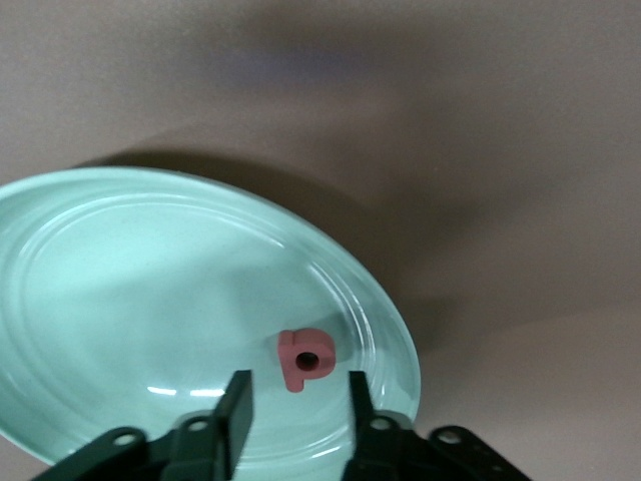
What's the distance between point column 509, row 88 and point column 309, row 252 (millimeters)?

about 86 mm

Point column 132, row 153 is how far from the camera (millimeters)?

about 136 mm

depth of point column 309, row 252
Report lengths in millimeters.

about 147 mm

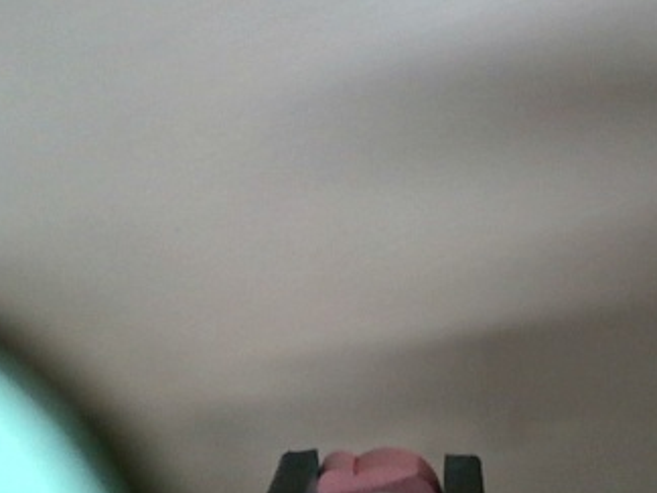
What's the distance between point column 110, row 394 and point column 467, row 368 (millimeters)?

about 112 mm

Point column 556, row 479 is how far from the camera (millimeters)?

about 225 mm

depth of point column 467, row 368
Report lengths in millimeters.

about 222 mm

